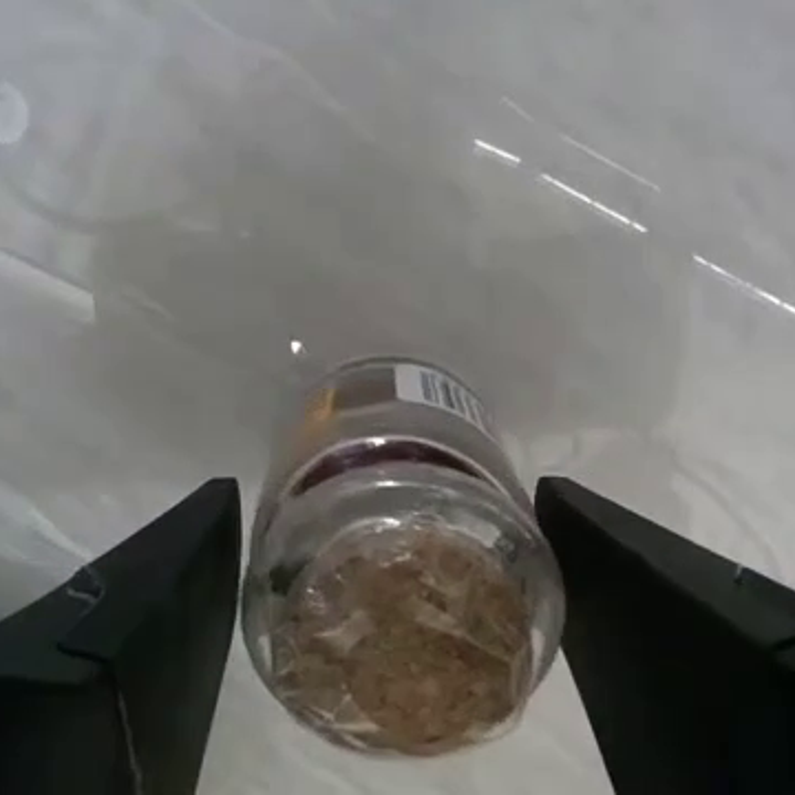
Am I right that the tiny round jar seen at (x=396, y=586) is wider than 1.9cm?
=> yes
